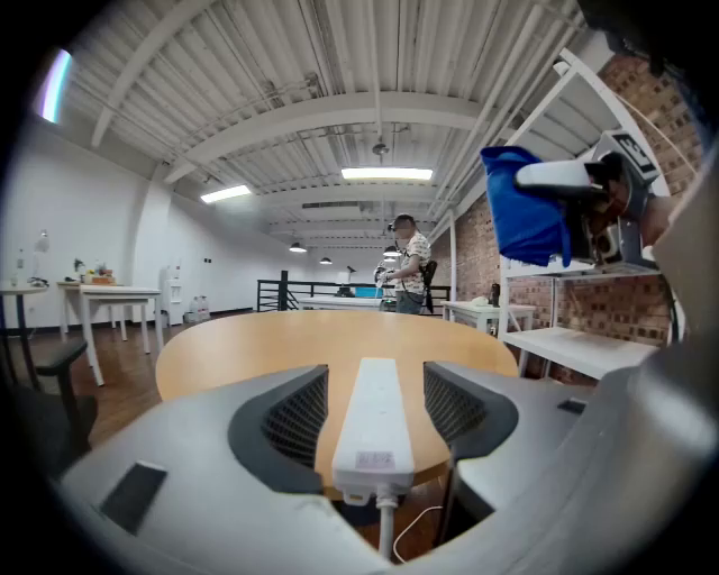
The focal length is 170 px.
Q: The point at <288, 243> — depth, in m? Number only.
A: 4.69
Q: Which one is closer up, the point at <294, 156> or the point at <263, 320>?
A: point at <263, 320>
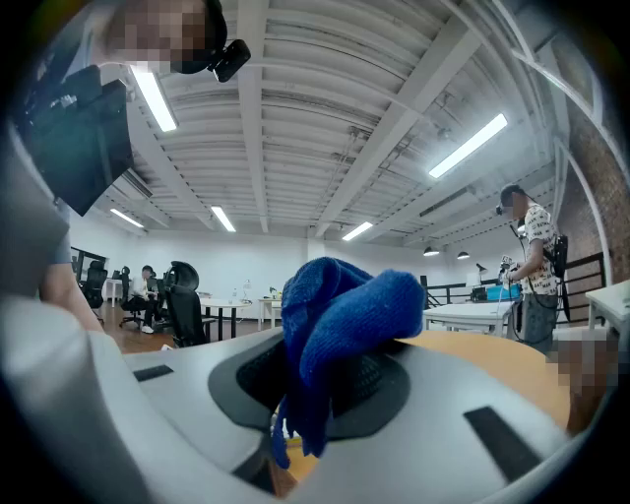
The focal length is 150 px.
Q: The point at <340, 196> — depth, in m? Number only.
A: 2.54
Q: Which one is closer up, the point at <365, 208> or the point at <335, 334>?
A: point at <335, 334>
